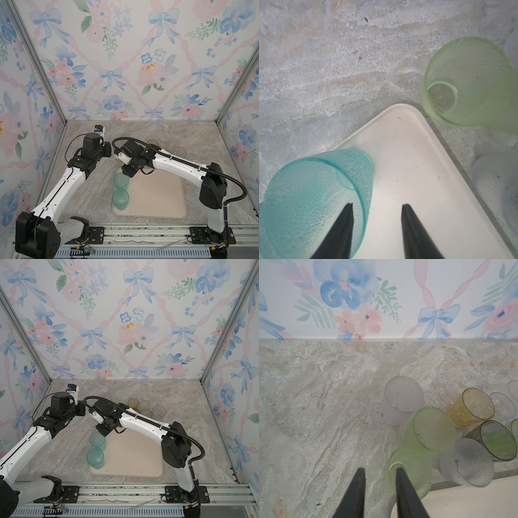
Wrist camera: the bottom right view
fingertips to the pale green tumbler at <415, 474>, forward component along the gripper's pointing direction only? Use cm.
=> 11.7
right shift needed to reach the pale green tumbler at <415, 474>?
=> yep
